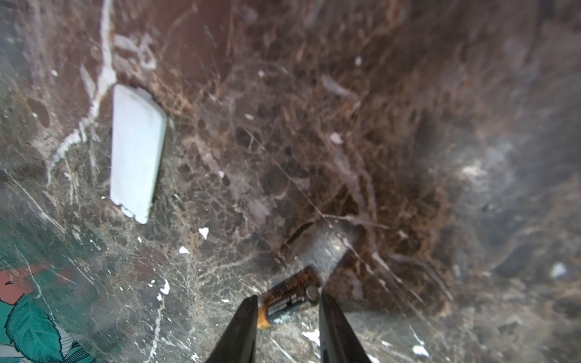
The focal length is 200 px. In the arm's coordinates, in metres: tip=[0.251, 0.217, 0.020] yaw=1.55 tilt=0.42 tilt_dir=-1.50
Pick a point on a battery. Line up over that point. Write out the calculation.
Battery: pixel (284, 303)
Going straight down, the gripper lands at: (285, 304)
Error right in the image ≈ 0.001 m
Error up in the image ≈ 0.005 m
Image right, in the arm's axes = (cos(yaw), sin(yaw)) = (cos(1.55), sin(1.55)) = (0.021, 1.000)
Image up, in the arm's axes = (-sin(yaw), cos(yaw)) = (-1.000, 0.021)
Move = error right * image right + error up * image up = 0.001 * (0.021, 1.000) + 0.005 * (-1.000, 0.021) = (-0.005, 0.001) m
Target = tip + move = (0.251, 0.217) + (-0.005, 0.001) = (0.246, 0.218) m
Distance to move = sqrt((-0.005)^2 + 0.001^2) = 0.005 m
Already lined up (within 0.02 m)? 0.005 < 0.02, so yes
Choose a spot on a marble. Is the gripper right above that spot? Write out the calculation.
Marble: pixel (377, 125)
Going straight down, the gripper lands at: (285, 304)
Error right in the image ≈ 0.024 m
Error up in the image ≈ 0.076 m
Image right, in the arm's axes = (cos(yaw), sin(yaw)) = (cos(1.55), sin(1.55)) = (0.021, 1.000)
Image up, in the arm's axes = (-sin(yaw), cos(yaw)) = (-1.000, 0.021)
Move = error right * image right + error up * image up = 0.024 * (0.021, 1.000) + 0.076 * (-1.000, 0.021) = (-0.075, 0.026) m
Target = tip + move = (0.251, 0.217) + (-0.075, 0.026) = (0.176, 0.243) m
Distance to move = sqrt((-0.075)^2 + 0.026^2) = 0.079 m
Lined up (within 0.02 m)? 0.079 >= 0.02, so no
